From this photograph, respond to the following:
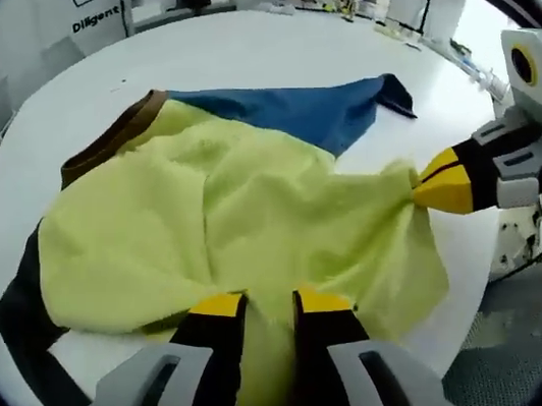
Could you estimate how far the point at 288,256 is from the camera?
0.142 m

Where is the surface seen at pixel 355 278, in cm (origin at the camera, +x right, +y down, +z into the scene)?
(5.3, 4.8, 12.4)

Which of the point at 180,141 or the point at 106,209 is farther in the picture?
the point at 180,141

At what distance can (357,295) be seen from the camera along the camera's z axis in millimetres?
117

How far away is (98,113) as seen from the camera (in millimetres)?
236

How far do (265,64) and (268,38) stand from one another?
0.200 metres

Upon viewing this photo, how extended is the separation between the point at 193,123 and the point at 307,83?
0.186m

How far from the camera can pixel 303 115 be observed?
0.229 metres

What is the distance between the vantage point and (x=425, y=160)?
22.0cm

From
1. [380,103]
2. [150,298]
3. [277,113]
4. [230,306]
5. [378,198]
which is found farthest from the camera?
[380,103]

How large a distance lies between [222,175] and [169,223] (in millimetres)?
56

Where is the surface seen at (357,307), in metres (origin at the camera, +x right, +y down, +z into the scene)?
(0.052, 0.064, 0.113)

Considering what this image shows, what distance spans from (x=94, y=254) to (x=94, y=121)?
22.9 centimetres

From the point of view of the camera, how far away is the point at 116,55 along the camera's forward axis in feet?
1.331

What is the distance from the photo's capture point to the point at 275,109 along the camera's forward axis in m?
0.233

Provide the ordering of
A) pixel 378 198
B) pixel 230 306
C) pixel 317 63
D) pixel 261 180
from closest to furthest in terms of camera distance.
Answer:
1. pixel 230 306
2. pixel 378 198
3. pixel 261 180
4. pixel 317 63

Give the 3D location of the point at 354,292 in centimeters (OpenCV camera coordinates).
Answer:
(5.2, 5.6, 11.9)

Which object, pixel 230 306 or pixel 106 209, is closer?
pixel 230 306

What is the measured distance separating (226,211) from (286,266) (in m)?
0.058

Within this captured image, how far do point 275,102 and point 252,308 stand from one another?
221mm

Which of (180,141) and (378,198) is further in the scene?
(180,141)

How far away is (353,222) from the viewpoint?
141 mm

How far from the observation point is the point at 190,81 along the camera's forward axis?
27.4 centimetres
